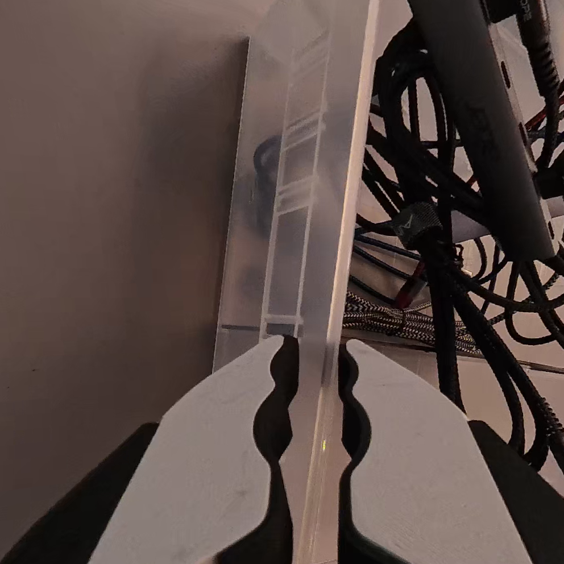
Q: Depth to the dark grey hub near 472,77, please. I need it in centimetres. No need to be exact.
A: 16 cm
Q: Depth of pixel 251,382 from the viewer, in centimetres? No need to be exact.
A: 10 cm
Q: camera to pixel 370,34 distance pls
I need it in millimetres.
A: 143 mm
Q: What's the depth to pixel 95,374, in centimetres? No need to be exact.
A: 19 cm
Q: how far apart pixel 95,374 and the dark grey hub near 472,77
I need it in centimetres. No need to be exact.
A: 18 cm
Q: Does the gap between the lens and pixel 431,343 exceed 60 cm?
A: no
